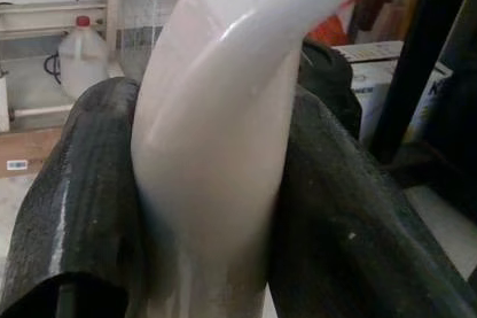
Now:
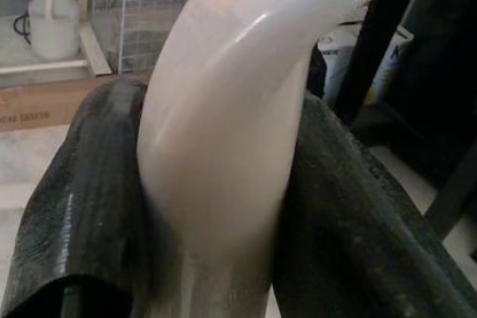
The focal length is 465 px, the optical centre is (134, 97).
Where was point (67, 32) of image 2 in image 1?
[96, 72]
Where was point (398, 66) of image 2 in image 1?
[437, 102]
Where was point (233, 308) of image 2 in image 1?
on the gripper
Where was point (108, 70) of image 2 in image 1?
hidden
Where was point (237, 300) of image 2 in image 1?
on the gripper
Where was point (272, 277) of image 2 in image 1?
on the gripper
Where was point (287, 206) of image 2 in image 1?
on the gripper
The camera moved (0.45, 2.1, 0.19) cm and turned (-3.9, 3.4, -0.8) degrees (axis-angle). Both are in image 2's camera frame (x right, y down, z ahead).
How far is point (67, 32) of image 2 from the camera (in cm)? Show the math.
Match in image 1: (96, 72)
Lens distortion: small
Corrected for the turn = (96, 72) rotated by (3.9, -3.4, 0.8) degrees = (68, 39)
Disparity in y = 39 − 32 = 7 px, too small to triangulate
Depth by eye ≈ 138.4 cm
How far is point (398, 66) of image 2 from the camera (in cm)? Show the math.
Match in image 1: (437, 102)
Lens distortion: small
Corrected for the turn = (437, 102) rotated by (3.9, -3.4, 0.8) degrees = (400, 75)
Disparity in y = 75 − 66 = 9 px, too small to triangulate
Depth by eye ≈ 116.2 cm
